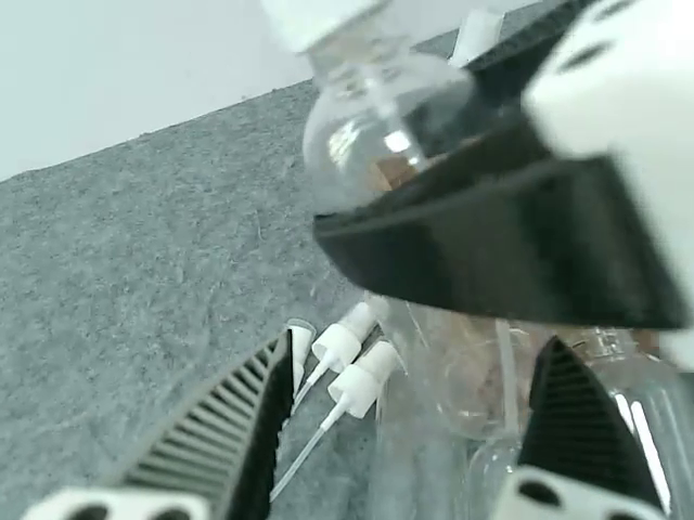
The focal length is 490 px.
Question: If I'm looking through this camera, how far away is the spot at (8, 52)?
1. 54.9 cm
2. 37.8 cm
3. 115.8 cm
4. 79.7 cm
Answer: 2

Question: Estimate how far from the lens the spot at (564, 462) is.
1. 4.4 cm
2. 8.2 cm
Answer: 2

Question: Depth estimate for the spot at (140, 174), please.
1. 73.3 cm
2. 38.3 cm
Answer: 2

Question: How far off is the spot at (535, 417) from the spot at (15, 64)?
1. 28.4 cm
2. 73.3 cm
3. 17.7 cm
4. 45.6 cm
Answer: 4

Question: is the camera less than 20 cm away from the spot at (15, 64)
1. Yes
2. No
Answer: 2

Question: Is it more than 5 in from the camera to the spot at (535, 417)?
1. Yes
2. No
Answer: 2

